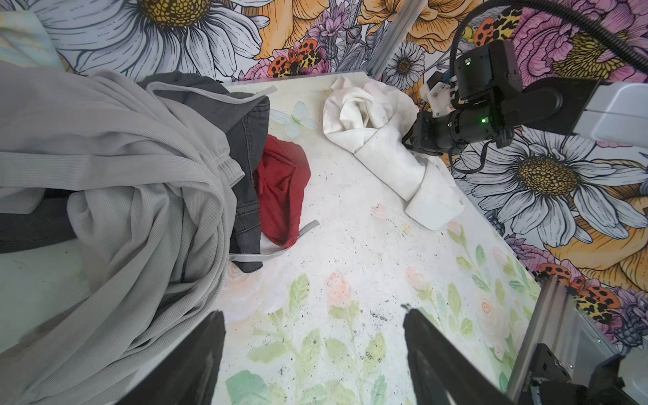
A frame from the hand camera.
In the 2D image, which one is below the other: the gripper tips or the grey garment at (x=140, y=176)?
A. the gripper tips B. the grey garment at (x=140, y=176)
A.
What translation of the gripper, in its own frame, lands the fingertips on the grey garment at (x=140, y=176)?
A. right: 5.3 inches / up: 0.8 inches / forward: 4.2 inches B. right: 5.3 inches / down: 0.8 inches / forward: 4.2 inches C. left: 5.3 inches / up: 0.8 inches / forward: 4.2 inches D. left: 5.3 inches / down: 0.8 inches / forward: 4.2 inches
C.
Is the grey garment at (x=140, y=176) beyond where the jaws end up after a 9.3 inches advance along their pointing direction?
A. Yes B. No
B.
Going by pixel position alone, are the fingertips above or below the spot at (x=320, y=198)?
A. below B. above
A.
